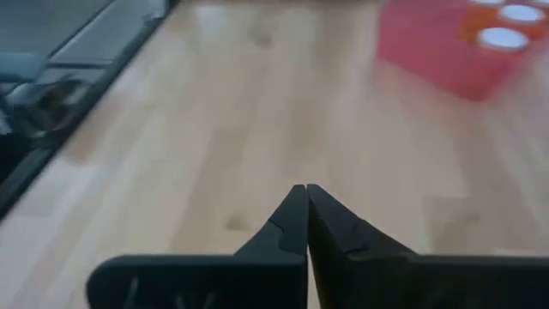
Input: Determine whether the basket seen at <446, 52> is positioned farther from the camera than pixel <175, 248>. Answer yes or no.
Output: Yes.
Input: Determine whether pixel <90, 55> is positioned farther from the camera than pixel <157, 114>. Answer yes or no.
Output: Yes.
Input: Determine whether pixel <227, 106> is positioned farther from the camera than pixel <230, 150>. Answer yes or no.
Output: Yes.
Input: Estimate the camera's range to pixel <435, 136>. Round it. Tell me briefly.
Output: About 0.32 m from the camera.
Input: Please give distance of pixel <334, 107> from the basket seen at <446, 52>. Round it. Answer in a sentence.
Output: I get 0.15 m.
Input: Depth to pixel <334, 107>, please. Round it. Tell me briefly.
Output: About 0.36 m.
